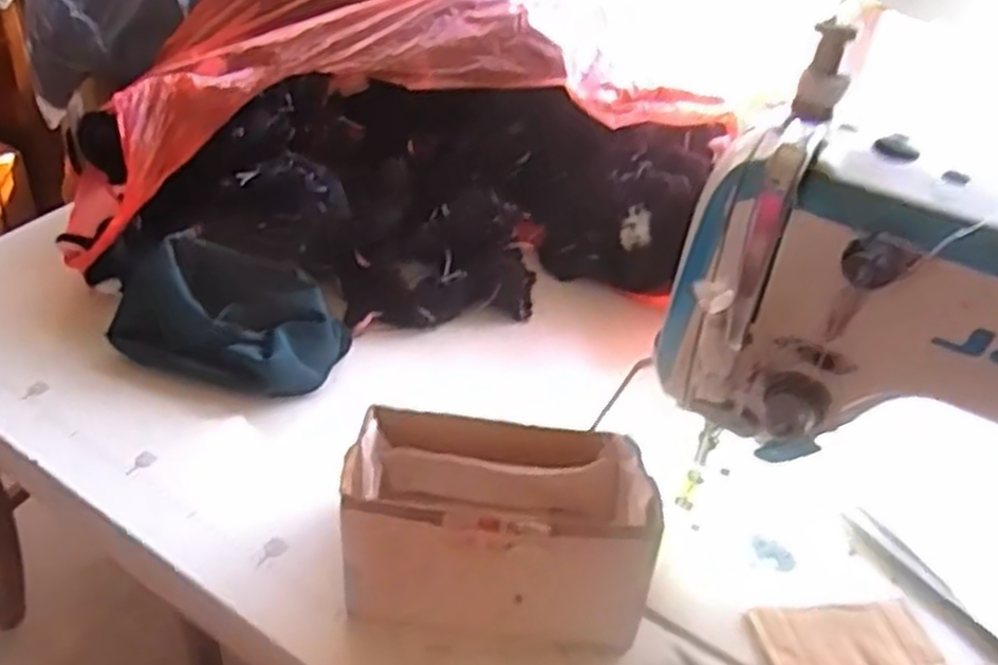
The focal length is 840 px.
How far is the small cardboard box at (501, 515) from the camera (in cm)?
39.7
